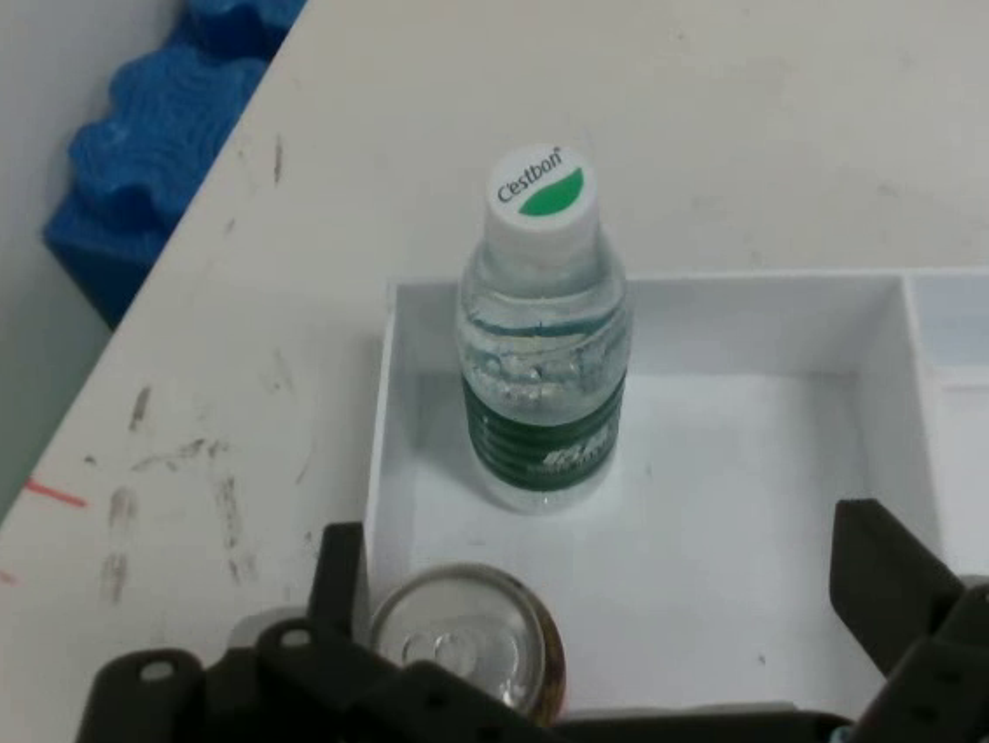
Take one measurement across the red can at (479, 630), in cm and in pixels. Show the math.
Actual size: about 5.4 cm
Endpoints: (391, 594), (563, 664)
Apparent size = sqrt((563 - 391)^2 + (664 - 594)^2) = 186 px
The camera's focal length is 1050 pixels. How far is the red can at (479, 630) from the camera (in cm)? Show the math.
Distance from the camera = focal length * actual size / apparent size = 1050 * 5.4 / 186 = 30.5 cm
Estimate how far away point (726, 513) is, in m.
0.433
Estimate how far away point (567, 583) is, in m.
0.427
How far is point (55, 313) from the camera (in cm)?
69.6
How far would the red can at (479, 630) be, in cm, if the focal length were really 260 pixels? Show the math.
Distance from the camera = focal length * actual size / apparent size = 260 * 5.4 / 186 = 7.5 cm
